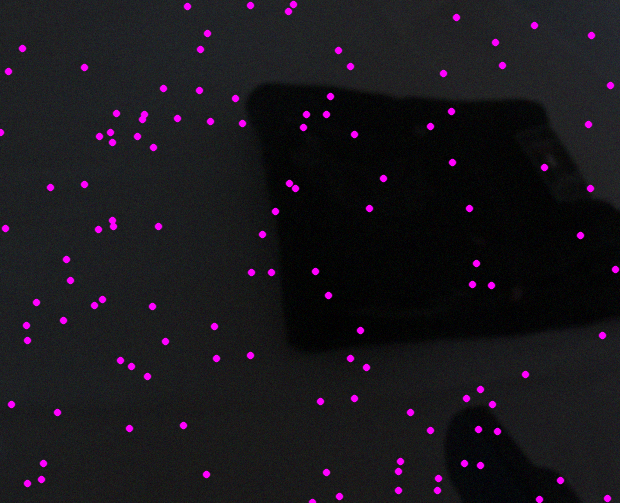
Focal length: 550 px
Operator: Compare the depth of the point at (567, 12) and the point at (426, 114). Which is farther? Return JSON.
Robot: {"estimate": "point at (567, 12)"}
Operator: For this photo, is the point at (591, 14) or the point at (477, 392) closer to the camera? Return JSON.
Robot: {"estimate": "point at (477, 392)"}
